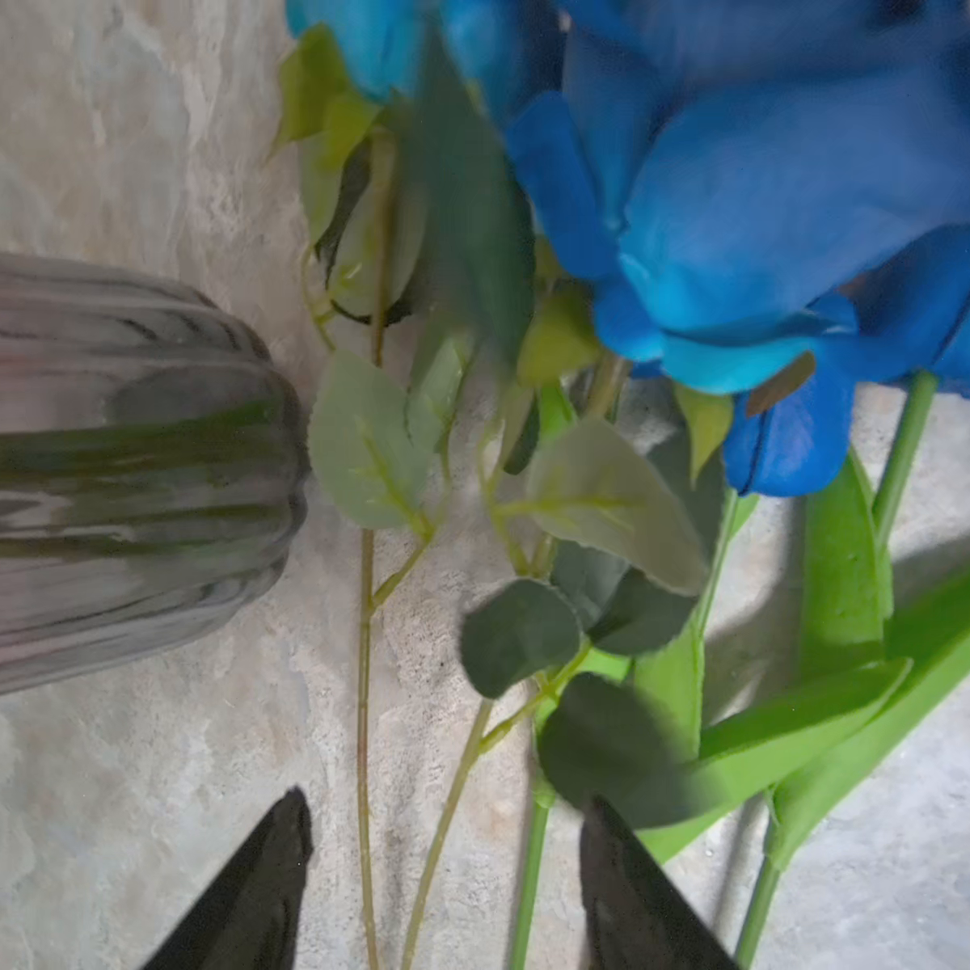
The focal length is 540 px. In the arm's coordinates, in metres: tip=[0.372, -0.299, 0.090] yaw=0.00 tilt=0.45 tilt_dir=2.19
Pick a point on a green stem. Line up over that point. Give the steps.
Green stem: at (769, 874)
Where the gripper would land: (515, 646)
Error right in the picture ≈ 0.071 m
Error up in the picture ≈ -0.051 m
Picture right, in the arm's axes = (cos(yaw), sin(yaw)) = (cos(0.00), sin(0.00)) = (1.000, 0.000)
Picture up, in the arm's axes = (-sin(yaw), cos(yaw)) = (0.000, 1.000)
Move = error right · picture right + error up · picture up = 0.071 · (1.000, 0.000) + (-0.051) · (0.000, 1.000) = (0.071, -0.051) m
Goal = tip + move = (0.372, -0.299) + (0.071, -0.051) = (0.443, -0.350) m
Distance to move = √(0.071² + (-0.051)²) = 0.087 m
Lined up before moving (within 0.02 m)? 0.087 ≥ 0.02, so no
